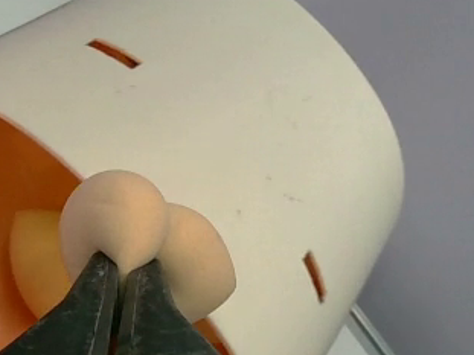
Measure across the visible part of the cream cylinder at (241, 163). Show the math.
True span: about 18.6 cm
Opposite edges: (35, 20), (375, 257)
Apparent span = sqrt((375 - 35)^2 + (257 - 20)^2) = 414 px
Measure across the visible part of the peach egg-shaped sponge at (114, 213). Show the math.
True span: about 2.2 cm
Opposite edges: (114, 171), (114, 261)
Apparent span = 261 - 171 = 90 px
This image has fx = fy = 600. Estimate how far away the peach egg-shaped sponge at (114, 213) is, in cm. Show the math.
Distance from the camera = focal length * true span / apparent span = 600 * 2.2 / 90 = 14.7 cm
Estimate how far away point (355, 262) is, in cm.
26.2
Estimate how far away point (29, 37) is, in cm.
23.4
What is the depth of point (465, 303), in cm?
55.1
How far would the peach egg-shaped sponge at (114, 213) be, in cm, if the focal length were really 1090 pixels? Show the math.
Distance from the camera = focal length * true span / apparent span = 1090 * 2.2 / 90 = 26.6 cm
